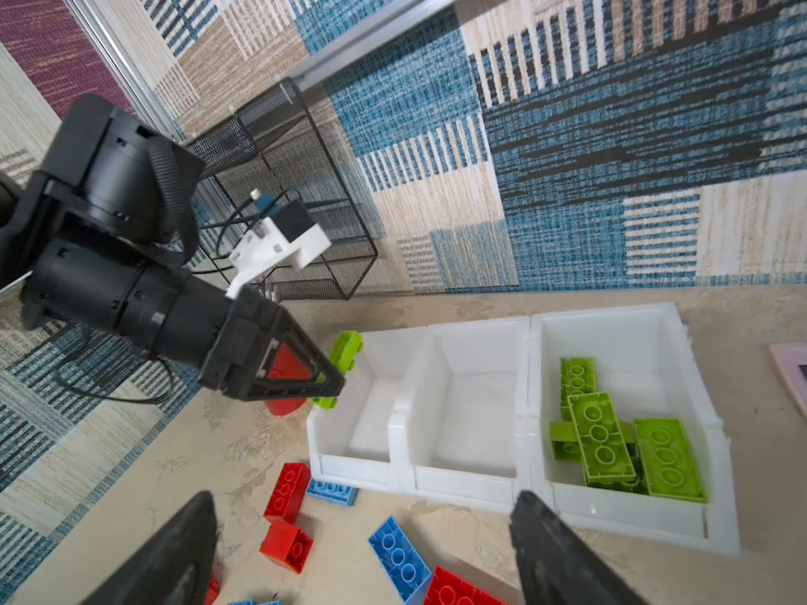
In a list sorted by increasing x-coordinate, would an object exactly at the image centre come before or after the green lego at (665, 451)?
before
Reading the image from its top edge downward, does the red lego at (285, 546) come before the green lego at (665, 451)?
no
If you walked around to the far side and faced the camera, would the green lego at (665, 451) be on your left or right relative to the red lego at (285, 546)?
left
To slide the blue lego at (407, 570) horizontally in the image until it touches the red lego at (285, 546), which way does the blue lego at (407, 570) move, right or left?
left
